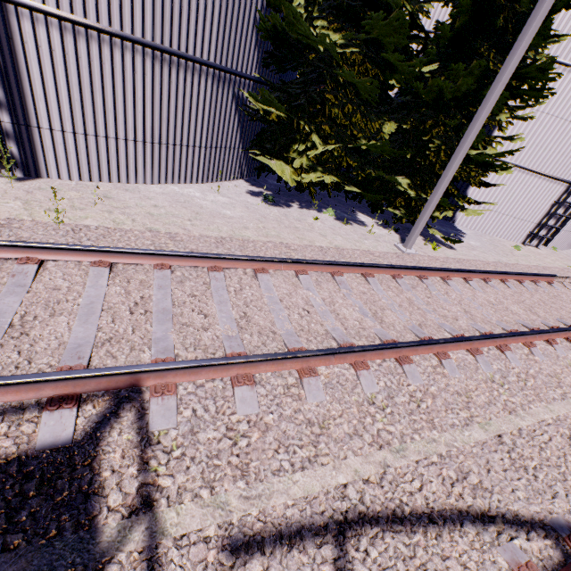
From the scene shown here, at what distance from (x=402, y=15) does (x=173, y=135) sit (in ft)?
18.4

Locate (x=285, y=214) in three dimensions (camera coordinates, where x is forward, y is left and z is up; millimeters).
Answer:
(7988, 12, 1985)

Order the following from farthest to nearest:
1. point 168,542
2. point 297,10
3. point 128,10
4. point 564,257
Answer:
point 564,257, point 297,10, point 128,10, point 168,542

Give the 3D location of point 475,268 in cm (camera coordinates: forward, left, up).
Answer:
(805, -534, 47)

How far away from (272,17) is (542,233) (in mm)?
14025

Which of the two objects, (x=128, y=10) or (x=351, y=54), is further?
(x=351, y=54)

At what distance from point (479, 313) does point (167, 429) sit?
6.09 m

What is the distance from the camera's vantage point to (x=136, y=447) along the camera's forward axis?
2.38 m

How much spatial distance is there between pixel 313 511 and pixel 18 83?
25.5ft

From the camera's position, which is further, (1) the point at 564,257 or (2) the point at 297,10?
(1) the point at 564,257

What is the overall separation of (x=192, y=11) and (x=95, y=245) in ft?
17.9

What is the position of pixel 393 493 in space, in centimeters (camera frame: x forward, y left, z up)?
(263, -99, -192)

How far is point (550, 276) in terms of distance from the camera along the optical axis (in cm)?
874

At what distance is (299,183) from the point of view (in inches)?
365

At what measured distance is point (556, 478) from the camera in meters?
3.17

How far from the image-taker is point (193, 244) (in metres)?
5.16

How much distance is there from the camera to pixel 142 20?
5391 mm

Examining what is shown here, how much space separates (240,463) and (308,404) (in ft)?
2.98

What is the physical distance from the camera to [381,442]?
3.07m

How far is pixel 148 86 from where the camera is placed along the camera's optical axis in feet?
19.8

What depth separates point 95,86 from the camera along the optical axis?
5539 millimetres

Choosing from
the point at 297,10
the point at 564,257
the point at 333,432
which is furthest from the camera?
the point at 564,257

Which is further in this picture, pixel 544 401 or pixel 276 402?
pixel 544 401
